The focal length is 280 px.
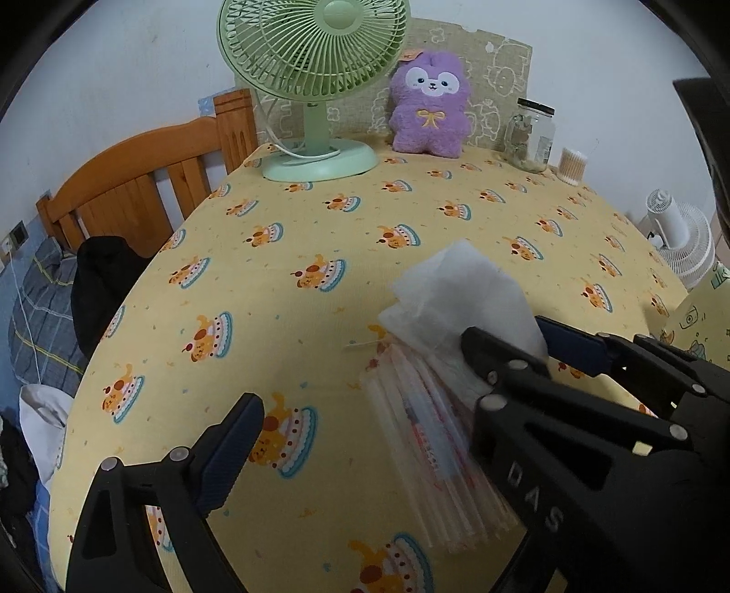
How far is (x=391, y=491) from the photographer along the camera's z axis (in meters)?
0.105

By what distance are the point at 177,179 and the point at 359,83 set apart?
499mm

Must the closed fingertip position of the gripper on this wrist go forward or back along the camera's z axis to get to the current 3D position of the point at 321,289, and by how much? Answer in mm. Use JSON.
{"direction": "forward", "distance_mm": 55}

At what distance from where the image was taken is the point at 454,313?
131 mm

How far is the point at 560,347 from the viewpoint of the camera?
0.390 ft

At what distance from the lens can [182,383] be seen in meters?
0.135

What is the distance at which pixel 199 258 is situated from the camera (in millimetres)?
214

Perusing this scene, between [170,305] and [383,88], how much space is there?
1.693ft

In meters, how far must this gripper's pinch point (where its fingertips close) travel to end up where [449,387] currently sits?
0.042

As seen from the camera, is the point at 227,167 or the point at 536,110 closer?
the point at 536,110

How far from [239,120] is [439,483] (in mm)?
616

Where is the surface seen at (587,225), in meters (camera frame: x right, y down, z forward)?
(0.297, -0.126, 0.279)

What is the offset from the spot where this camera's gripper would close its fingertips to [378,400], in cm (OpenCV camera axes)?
(0.5, 0.5, 0.4)

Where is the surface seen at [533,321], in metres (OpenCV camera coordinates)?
(0.084, 0.001, 0.126)

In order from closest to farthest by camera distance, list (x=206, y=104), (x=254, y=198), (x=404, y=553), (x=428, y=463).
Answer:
(x=404, y=553) → (x=428, y=463) → (x=254, y=198) → (x=206, y=104)

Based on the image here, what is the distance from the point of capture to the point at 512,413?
6.1cm

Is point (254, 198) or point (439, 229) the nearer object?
point (439, 229)

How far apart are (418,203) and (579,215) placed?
251 millimetres

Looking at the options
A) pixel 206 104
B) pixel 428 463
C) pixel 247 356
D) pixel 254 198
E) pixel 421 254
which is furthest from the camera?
pixel 206 104

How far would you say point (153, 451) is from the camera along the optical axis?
0.345 ft

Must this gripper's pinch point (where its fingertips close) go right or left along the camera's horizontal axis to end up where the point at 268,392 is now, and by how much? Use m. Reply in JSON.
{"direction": "left", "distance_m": 0.051}

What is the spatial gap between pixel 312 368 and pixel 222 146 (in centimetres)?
54.9

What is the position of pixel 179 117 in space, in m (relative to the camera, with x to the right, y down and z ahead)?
(-0.414, -0.442, 0.386)

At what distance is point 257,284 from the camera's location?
18.9cm

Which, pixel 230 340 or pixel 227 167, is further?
pixel 227 167

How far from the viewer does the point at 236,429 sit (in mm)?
85

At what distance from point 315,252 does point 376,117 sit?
422 mm
